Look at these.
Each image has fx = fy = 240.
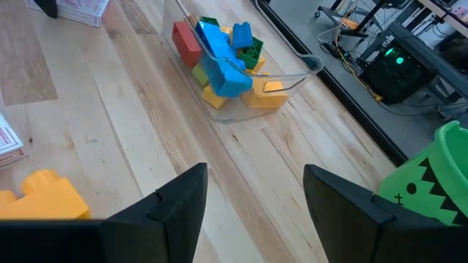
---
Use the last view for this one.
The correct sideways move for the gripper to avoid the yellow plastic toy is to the right.
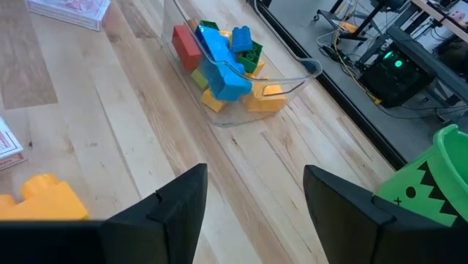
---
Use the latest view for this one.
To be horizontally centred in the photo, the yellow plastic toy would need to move right.
